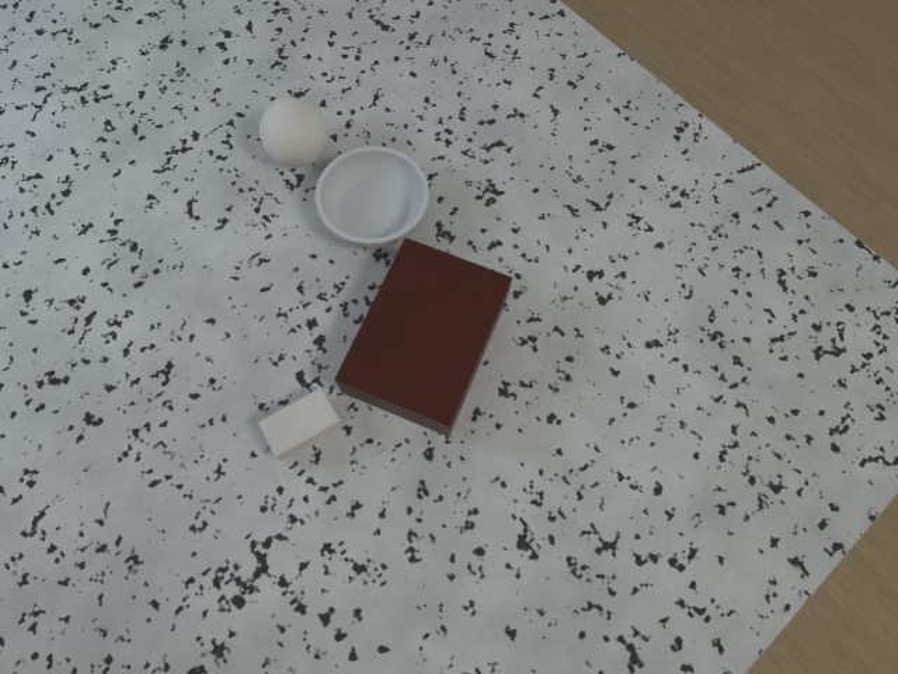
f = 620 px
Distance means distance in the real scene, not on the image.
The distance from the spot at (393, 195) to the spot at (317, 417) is 8.1 inches.
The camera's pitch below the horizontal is 69 deg.
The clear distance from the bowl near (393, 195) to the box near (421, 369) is 0.3 inches.
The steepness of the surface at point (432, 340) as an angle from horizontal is 0 deg.
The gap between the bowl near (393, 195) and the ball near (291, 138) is 0.6 inches.
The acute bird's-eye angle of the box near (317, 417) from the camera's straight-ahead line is 57 deg.
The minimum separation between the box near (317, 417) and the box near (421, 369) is 0.4 inches.
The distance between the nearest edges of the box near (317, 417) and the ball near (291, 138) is 7.8 inches.
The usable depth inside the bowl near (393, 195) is 0.9 inches.
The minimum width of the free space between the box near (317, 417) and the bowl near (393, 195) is 4.7 inches.
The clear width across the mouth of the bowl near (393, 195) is 3.4 inches.
